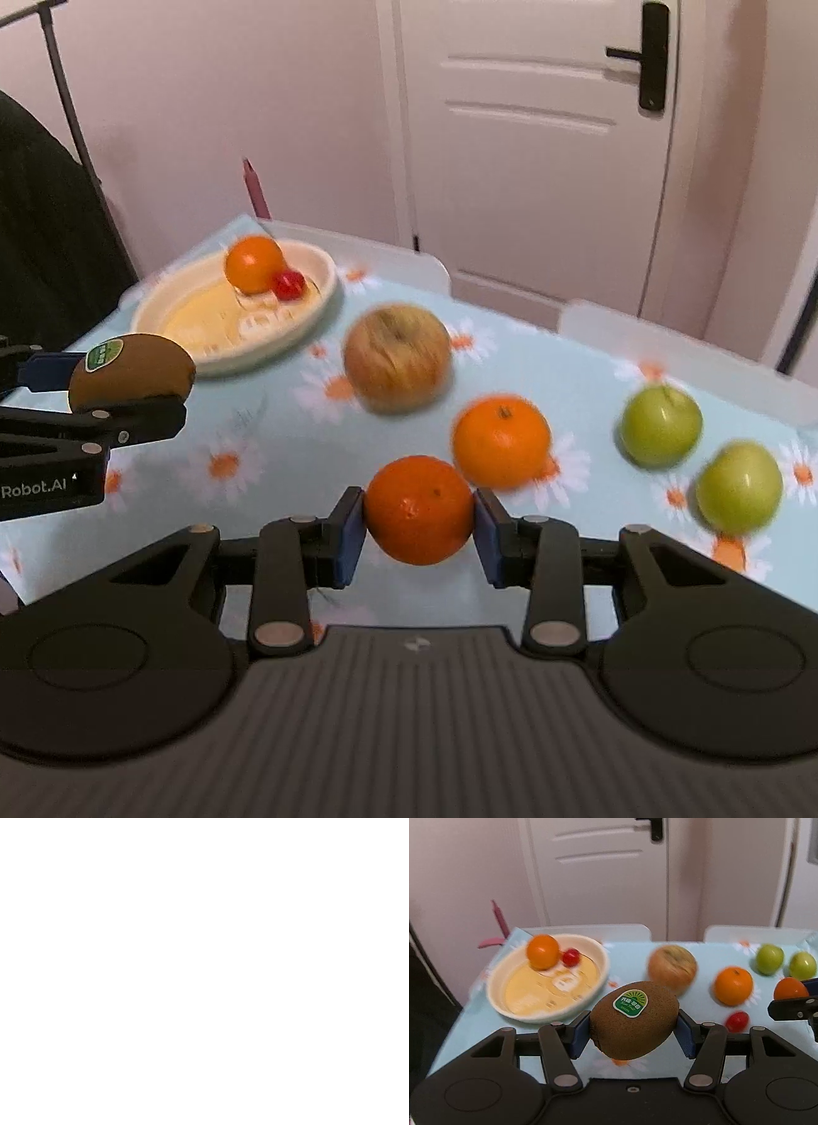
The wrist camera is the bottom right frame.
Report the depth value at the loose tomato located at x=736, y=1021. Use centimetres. 24.8
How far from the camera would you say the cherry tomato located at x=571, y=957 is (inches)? 14.4
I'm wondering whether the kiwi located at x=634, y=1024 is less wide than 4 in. Yes.
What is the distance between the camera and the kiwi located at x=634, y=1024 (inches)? 4.8
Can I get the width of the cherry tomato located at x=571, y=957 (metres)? 0.033
